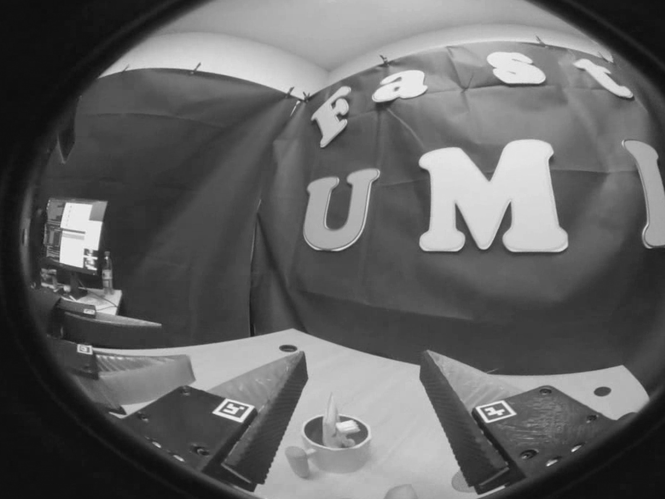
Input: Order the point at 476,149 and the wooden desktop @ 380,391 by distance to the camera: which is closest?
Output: The wooden desktop @ 380,391
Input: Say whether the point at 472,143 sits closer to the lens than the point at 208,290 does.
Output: Yes
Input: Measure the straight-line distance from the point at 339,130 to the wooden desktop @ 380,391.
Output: 40.7 in
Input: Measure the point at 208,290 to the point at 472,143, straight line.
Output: 47.7 in
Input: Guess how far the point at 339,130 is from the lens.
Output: 34.6 in
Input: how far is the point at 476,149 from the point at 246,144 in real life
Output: 45.1 in
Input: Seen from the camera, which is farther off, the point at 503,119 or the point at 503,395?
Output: The point at 503,119
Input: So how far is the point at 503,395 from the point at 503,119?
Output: 27.4 in
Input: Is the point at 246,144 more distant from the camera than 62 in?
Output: No
